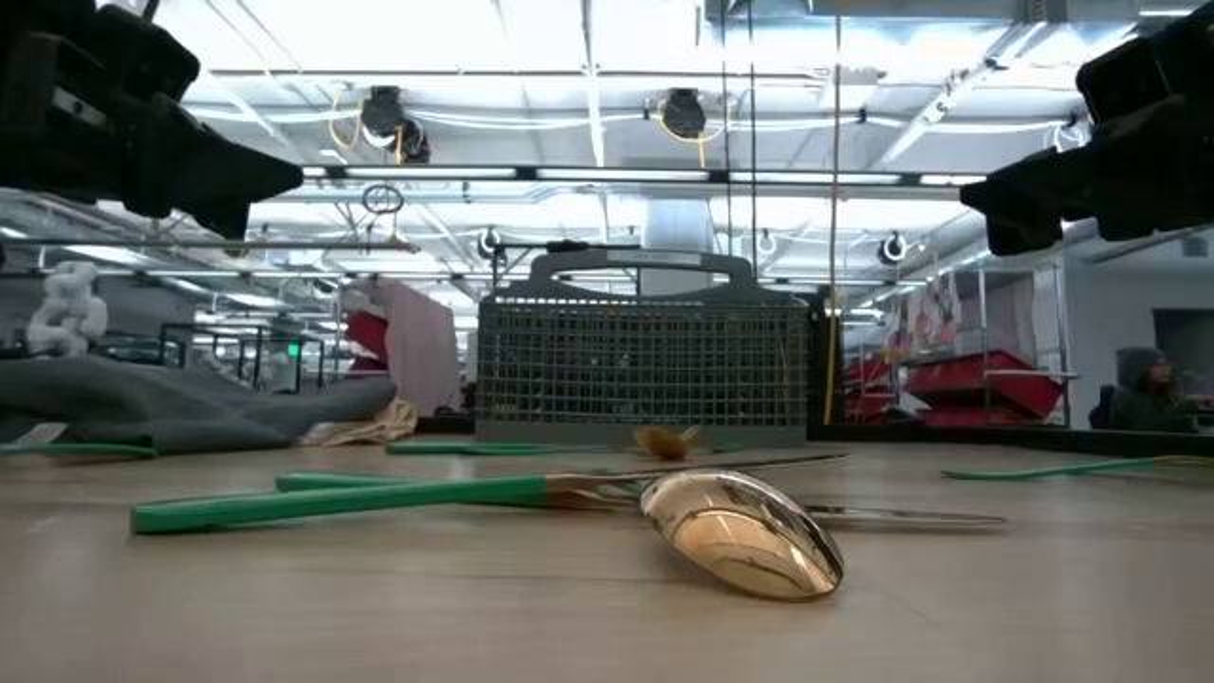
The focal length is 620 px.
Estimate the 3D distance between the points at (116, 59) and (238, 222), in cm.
13.1
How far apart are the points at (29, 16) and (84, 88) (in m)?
0.069
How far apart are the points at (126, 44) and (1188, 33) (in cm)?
58.9
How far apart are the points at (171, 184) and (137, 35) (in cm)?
9.0
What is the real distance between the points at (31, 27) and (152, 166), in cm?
12.4
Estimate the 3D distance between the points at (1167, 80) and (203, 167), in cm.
54.7
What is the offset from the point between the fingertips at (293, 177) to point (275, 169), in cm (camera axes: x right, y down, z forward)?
-0.7, -0.3, -0.7
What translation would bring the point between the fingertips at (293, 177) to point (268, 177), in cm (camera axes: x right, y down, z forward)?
-1.0, 0.2, -0.9
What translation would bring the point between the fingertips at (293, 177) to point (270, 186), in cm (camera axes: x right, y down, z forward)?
-1.2, 0.7, -0.4
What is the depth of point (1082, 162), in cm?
32.4
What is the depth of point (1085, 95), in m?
0.383
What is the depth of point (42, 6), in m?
0.372
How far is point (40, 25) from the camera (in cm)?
37.2
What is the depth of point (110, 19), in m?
0.359
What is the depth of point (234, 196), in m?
0.385
